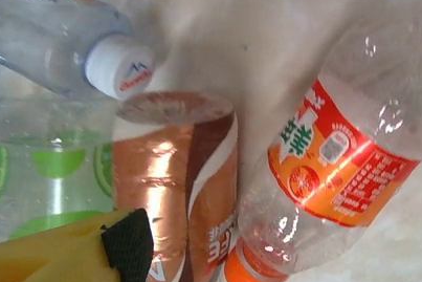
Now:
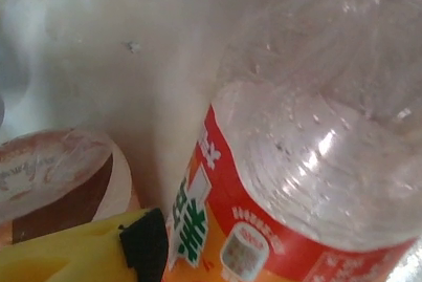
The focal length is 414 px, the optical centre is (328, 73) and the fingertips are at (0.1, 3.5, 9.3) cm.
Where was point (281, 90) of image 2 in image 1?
[362, 75]
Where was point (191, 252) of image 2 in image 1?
[298, 150]
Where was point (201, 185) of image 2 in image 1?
[309, 117]
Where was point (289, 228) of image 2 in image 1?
[361, 134]
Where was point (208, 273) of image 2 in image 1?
[310, 159]
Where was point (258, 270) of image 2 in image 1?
[339, 157]
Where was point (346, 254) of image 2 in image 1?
[385, 153]
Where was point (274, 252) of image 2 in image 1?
[351, 147]
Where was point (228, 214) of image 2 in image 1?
[328, 127]
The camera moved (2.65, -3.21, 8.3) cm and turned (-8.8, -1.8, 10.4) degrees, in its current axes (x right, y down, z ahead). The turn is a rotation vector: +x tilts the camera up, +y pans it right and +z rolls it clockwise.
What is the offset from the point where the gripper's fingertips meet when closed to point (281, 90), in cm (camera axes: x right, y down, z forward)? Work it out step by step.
Match in image 1: (362, 75)
Lens distortion: small
With the camera's turn undone = (362, 75) rotated by (8.8, 1.8, -10.4) degrees = (370, 4)
Parallax in x = 370 - 281 = 89 px
Pixels from centre = 370 - 328 = 42 px
Depth = (focal length × move right - pixels from centre × move ahead) / parallax = (414 × 2.65 - 42 × 8.3) / 89 = (1097.1 - 348.6) / 89 = 748.5 / 89 = 8.4 cm
Right of the camera = (x - centre x) × depth / focal length = (281 - 328) × 8.4 / 414 = -1.0 cm
Down from the camera = (y - centre y) × depth / focal length = (90 - 73) × 8.4 / 414 = 0.3 cm
Offset = (right, down, depth) - fingertips = (-1.0, 0.3, 8.4) - (0.1, 3.5, 9.3) = (-1.1, -3.2, -0.9) cm
If I closed now, would that point be between the fingertips? no
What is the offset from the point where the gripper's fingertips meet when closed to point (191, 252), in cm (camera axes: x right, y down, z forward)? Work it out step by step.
Match in image 1: (298, 150)
Lens distortion: small
With the camera's turn undone = (298, 150) rotated by (8.8, 1.8, -10.4) degrees = (320, 89)
Parallax in y = 89 - 252 = -163 px
Pixels from centre = 89 - 73 = 16 px
Depth = (focal length × move down - pixels from centre × move ahead) / parallax = (414 × (-3.21) - 16 × 8.3) / (-163) = (-1328.94 - 132.8) / (-163) = -1461.74 / (-163) = 9.0 cm
Right of the camera = (x - centre x) × depth / focal length = (191 - 328) × 9.0 / 414 = -3.0 cm
Down from the camera = (y - centre y) × depth / focal length = (252 - 73) × 9.0 / 414 = 3.9 cm
Offset = (right, down, depth) - fingertips = (-3.0, 3.9, 9.0) - (0.1, 3.5, 9.3) = (-3.1, 0.4, -0.3) cm
If I closed now, would that point be between the fingertips? maybe
